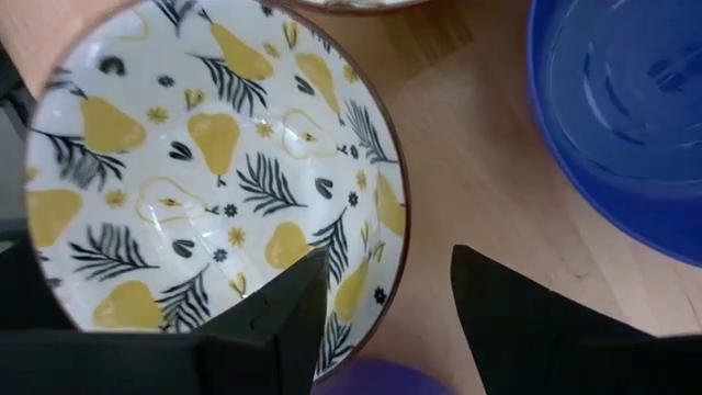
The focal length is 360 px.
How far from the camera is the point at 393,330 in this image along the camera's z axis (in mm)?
156

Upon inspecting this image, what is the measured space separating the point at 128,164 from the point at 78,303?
0.173ft

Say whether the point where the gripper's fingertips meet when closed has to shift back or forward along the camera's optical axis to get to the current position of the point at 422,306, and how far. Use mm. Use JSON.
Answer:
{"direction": "forward", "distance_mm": 43}

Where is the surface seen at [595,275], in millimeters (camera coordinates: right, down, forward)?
(94, 29, 136)

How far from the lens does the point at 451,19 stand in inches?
5.24

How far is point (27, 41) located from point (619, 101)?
10.28 inches

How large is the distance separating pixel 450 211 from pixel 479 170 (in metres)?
0.020

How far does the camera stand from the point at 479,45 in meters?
0.133

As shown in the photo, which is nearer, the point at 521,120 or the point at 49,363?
the point at 49,363

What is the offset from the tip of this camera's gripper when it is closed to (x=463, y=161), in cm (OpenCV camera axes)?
(3.3, -3.4, 3.1)

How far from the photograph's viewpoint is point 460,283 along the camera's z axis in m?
0.097

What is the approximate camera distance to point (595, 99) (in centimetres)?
12.5

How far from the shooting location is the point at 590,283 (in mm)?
137

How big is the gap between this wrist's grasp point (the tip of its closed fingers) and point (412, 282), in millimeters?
48

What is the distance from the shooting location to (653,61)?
0.120 metres

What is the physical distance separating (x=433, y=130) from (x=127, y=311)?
132mm

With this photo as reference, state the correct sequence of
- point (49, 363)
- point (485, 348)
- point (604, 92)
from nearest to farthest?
point (49, 363), point (485, 348), point (604, 92)

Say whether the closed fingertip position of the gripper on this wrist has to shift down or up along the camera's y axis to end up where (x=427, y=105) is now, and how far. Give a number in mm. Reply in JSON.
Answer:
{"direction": "up", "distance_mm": 56}

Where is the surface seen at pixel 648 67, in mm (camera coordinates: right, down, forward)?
(102, -46, 120)

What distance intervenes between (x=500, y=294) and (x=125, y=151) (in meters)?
0.139

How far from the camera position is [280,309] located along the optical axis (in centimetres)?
6.6

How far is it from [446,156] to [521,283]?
2.84 inches

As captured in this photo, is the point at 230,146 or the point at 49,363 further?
the point at 230,146

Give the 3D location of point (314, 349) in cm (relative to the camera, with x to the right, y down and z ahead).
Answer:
(-0.9, 3.6, 8.6)

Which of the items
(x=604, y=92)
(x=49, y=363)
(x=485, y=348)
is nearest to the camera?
(x=49, y=363)

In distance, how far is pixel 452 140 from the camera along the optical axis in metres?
0.140
